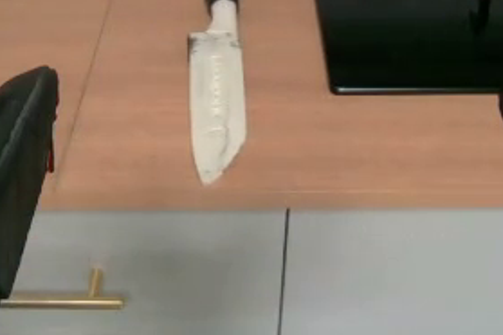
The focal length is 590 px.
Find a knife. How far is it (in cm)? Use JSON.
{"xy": [213, 45], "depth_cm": 48.8}
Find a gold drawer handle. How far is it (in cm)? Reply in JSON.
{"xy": [76, 299], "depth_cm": 48.9}
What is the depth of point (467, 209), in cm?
42.5
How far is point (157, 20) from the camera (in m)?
0.541
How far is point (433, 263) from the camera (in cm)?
49.3
